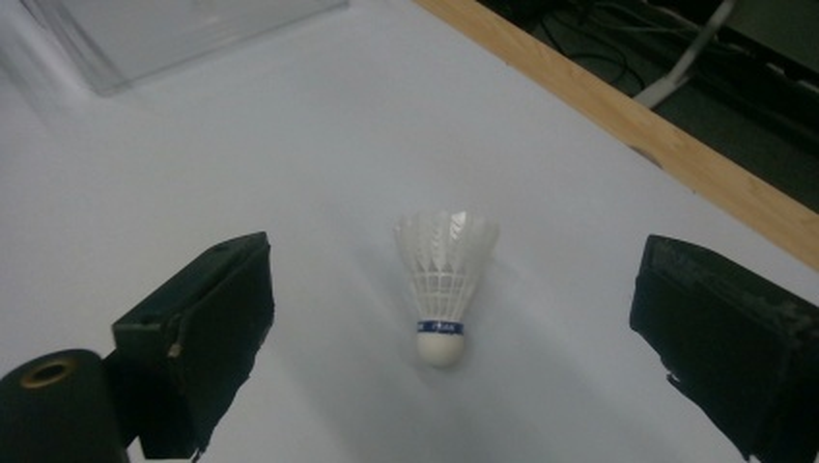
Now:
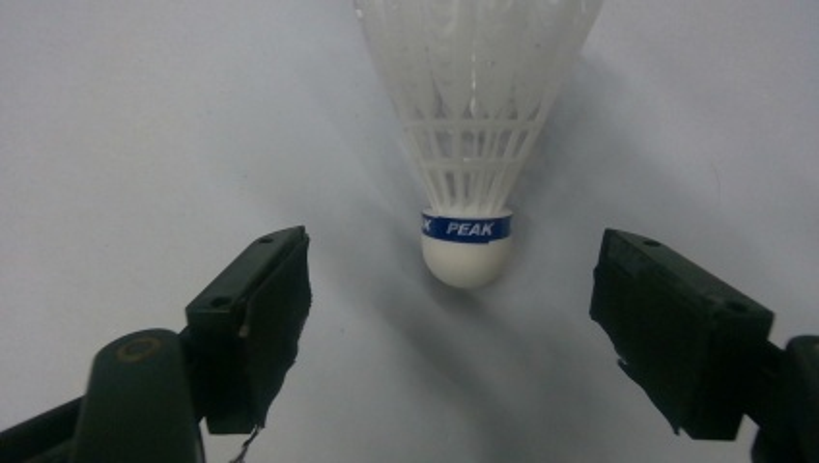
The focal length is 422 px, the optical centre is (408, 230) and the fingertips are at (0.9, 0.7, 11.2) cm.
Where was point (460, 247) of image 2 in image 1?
[438, 336]
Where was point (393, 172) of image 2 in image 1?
[400, 309]
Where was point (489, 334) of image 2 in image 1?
[451, 401]
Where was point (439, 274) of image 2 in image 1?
[424, 354]
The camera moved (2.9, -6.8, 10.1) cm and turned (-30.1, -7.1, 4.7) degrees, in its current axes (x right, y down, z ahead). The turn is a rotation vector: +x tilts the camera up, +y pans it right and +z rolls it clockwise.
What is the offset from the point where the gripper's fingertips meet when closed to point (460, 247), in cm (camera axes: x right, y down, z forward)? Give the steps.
Same point in image 1: (438, 336)
Lens distortion: small
Without the rotation = (438, 336) rotated by (30.1, 7.1, -4.7) degrees = (493, 104)
Shift in y = 104 - 247 = -143 px
Pixels from centre = 104 - 230 = -126 px
Depth = (focal length * move down - pixels from centre * move ahead) / shift = (422 * (-6.8) - (-126) * 10.1) / (-143) = (-2869.6 - (-1272.6)) / (-143) = -1597 / (-143) = 11.2 cm
Right of the camera = (x - centre x) * depth / focal length = (460 - 408) * 11.2 / 422 = 1.4 cm
Down from the camera = (y - centre y) * depth / focal length = (247 - 230) * 11.2 / 422 = 0.5 cm
Offset = (right, down, depth) - fingertips = (1.4, 0.5, 11.2) - (0.9, 0.7, 11.2) = (0.5, -0.2, 0.0) cm
Between the fingers? yes
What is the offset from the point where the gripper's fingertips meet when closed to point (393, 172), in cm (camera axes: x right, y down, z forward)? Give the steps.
Same point in image 1: (400, 309)
Lens distortion: small
Without the rotation = (400, 309) rotated by (30.1, 7.1, -4.7) degrees = (452, 78)
Shift in y = 78 - 172 = -94 px
Pixels from centre = 78 - 230 = -152 px
Depth = (focal length * move down - pixels from centre * move ahead) / shift = (422 * (-6.8) - (-152) * 10.1) / (-94) = (-2869.6 - (-1535.2)) / (-94) = -1334.4 / (-94) = 14.2 cm
Right of the camera = (x - centre x) * depth / focal length = (393 - 408) * 14.2 / 422 = -0.5 cm
Down from the camera = (y - centre y) * depth / focal length = (172 - 230) * 14.2 / 422 = -2.0 cm
Offset = (right, down, depth) - fingertips = (-0.5, -2.0, 14.2) - (0.9, 0.7, 11.2) = (-1.4, -2.7, 3.0) cm
Between the fingers? no
